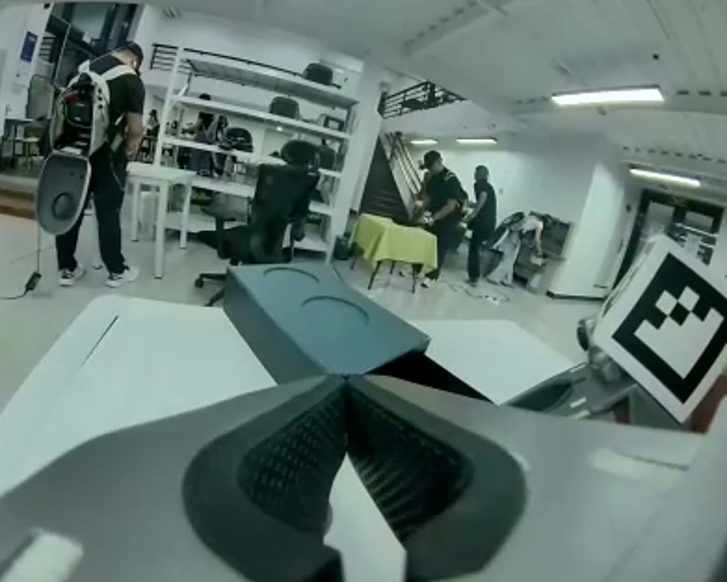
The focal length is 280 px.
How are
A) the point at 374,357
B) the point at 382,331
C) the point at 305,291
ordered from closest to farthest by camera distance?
1. the point at 374,357
2. the point at 382,331
3. the point at 305,291

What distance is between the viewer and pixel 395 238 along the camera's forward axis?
103.75 inches

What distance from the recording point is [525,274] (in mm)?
4686

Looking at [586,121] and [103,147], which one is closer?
[103,147]

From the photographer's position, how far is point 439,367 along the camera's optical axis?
0.32 m

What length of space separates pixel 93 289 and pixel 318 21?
365.8cm

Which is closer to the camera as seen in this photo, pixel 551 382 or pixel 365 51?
pixel 551 382

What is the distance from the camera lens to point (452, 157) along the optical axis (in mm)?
6188

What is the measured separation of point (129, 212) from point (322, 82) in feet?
9.24

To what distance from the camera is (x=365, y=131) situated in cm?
309.8

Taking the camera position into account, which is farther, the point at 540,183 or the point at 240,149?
the point at 540,183

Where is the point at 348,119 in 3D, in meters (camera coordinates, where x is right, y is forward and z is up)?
(-0.165, 2.990, 2.065)

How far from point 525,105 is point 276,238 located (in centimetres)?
444.0

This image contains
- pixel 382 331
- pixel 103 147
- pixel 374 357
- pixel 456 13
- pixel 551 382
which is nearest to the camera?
pixel 551 382

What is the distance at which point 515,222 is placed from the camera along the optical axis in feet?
13.99

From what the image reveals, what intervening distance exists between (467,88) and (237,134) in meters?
3.32

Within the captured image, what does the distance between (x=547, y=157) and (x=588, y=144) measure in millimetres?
805

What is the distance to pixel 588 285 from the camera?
4761 mm

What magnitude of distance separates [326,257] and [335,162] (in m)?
1.17

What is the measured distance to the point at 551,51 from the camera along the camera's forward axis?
6.591 feet

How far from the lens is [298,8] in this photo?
2256mm

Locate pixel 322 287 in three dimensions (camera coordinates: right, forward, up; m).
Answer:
(-0.057, 0.387, 0.005)

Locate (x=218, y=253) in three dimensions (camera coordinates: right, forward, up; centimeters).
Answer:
(-88.1, 157.0, 20.7)
